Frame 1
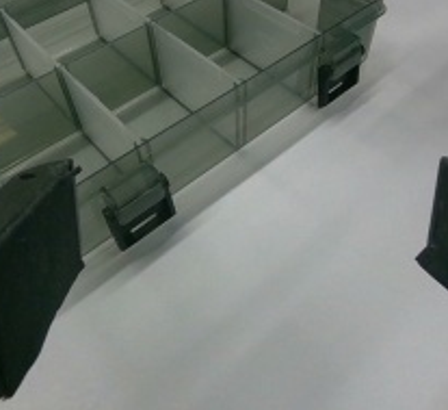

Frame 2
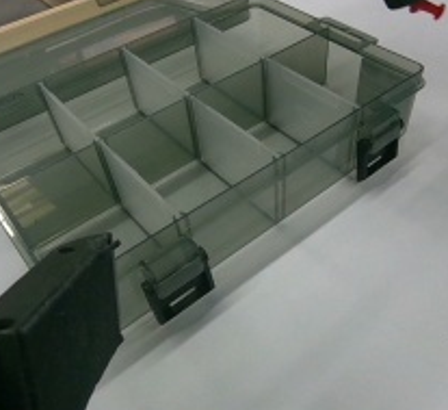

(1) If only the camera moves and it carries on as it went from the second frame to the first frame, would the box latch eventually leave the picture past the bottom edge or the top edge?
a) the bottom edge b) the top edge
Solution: b) the top edge
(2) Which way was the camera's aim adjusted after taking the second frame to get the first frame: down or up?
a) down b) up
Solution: a) down
